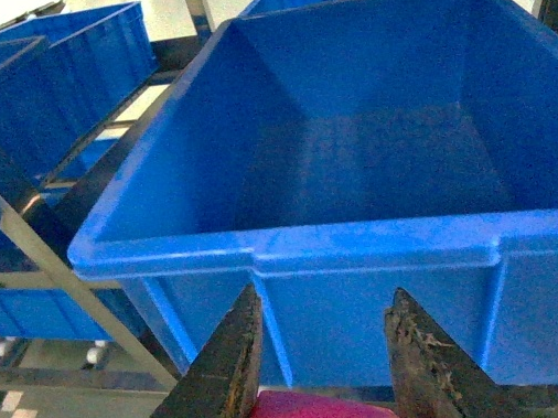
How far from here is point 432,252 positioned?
0.680 feet

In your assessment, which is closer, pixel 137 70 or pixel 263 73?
pixel 263 73

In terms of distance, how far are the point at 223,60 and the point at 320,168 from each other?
0.186 metres

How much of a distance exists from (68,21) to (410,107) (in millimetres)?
887

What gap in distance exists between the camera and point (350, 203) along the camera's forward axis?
52.3 centimetres

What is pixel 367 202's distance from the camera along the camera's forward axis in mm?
519

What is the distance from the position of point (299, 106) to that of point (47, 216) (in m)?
0.385

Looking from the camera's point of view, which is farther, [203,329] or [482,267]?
[203,329]

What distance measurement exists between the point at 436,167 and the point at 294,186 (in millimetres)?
179

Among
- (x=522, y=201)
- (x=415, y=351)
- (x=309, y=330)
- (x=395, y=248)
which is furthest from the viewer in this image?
(x=522, y=201)

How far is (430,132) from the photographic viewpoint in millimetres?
609

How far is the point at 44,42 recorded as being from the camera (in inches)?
27.02

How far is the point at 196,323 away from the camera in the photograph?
0.290m

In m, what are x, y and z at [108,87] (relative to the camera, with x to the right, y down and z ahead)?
(-0.350, -0.249, 0.898)

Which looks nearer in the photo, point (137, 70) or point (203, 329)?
point (203, 329)

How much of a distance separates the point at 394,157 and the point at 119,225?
39.5cm

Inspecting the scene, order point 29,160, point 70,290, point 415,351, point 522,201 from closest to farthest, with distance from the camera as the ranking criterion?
point 415,351 → point 522,201 → point 70,290 → point 29,160

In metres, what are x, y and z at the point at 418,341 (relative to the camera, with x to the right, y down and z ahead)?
(0.025, 0.024, 0.078)

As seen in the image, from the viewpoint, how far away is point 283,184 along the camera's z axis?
0.573m

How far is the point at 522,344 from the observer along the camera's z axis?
0.894 ft

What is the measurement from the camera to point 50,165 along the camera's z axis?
712 millimetres

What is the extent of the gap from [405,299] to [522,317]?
0.204 meters

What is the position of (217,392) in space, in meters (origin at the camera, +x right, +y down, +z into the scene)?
(-0.009, 0.028, 0.067)
